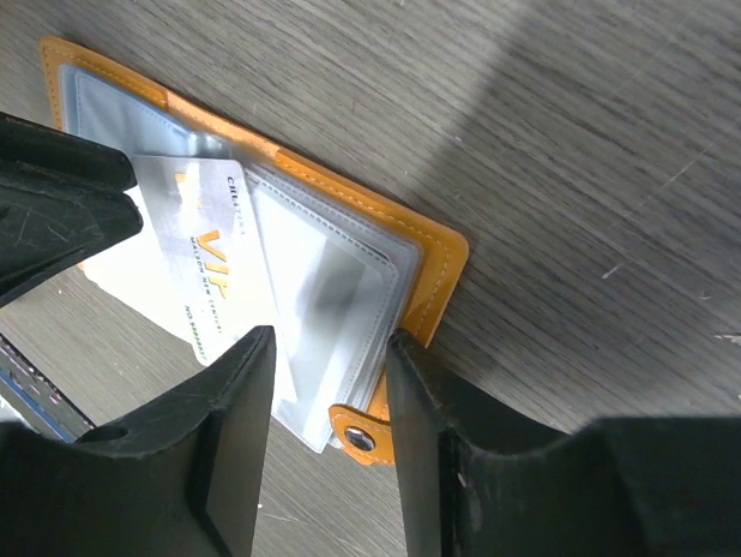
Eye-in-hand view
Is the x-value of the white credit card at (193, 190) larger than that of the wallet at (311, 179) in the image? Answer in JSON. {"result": "no"}
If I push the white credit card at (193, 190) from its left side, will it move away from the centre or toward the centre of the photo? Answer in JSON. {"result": "toward the centre"}
